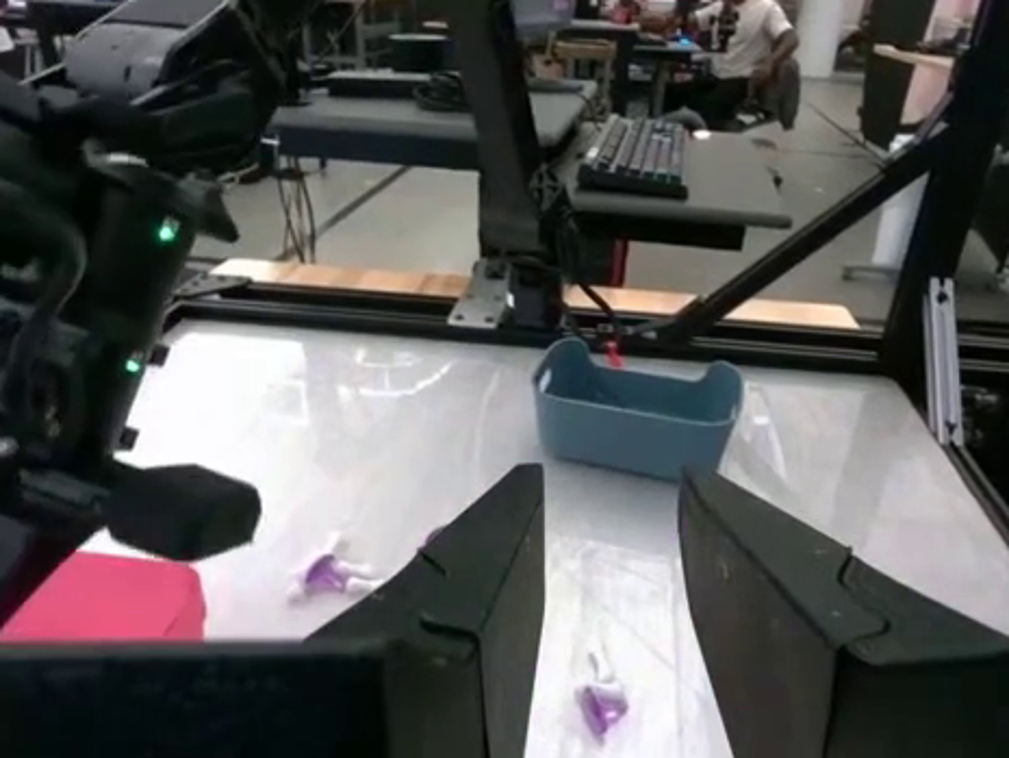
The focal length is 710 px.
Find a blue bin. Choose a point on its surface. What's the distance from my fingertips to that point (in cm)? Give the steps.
Where the fingertips would meet: pixel (616, 496), depth ≈ 11.0 cm
Blue bin: pixel (639, 422), depth ≈ 49.5 cm
Ahead = object depth - fingertip depth = 49.5 - 11.0 = 38.5 cm
Right of the fingertips ≈ 5.2 cm
Down from the fingertips ≈ 1.5 cm
Total distance = √(ahead² + right² + down²) = √(38.5² + 5.2² + 1.5²) = 38.9 cm
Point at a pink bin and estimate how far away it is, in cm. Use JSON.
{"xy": [113, 598], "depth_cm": 34.5}
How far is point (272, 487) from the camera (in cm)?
49.4
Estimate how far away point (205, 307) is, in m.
0.72
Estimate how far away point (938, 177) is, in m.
0.59
